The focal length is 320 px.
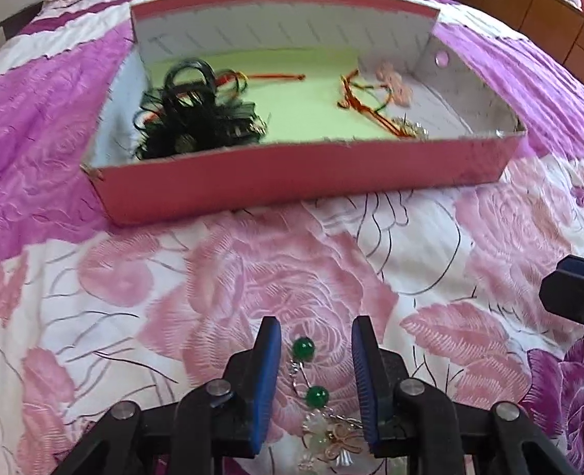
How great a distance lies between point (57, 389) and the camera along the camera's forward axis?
0.097 meters

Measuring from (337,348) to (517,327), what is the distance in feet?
0.334

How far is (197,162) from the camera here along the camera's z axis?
13.5cm

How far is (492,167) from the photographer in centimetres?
18.6

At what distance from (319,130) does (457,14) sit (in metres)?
0.790

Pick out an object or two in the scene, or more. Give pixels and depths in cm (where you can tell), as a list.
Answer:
- green-beaded bracelet (313,393)
- pink floral bedspread (448,260): 15.6 cm
- shallow red cardboard box (298,179): 15.9 cm

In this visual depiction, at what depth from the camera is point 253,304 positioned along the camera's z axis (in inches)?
5.52

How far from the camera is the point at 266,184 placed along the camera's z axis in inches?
6.19

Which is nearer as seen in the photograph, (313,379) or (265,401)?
(265,401)

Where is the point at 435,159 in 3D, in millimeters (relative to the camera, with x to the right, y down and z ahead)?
(80, -45, 163)

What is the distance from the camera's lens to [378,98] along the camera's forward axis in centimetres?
24.5

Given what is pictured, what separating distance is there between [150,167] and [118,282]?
0.187ft

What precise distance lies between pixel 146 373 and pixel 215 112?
15.0 centimetres

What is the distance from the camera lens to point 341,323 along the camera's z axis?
5.48 inches

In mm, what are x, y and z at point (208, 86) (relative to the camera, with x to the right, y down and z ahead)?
(-51, -91, 172)

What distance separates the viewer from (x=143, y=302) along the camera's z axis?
133mm

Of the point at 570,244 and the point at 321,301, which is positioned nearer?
the point at 321,301

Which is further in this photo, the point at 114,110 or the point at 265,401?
the point at 114,110
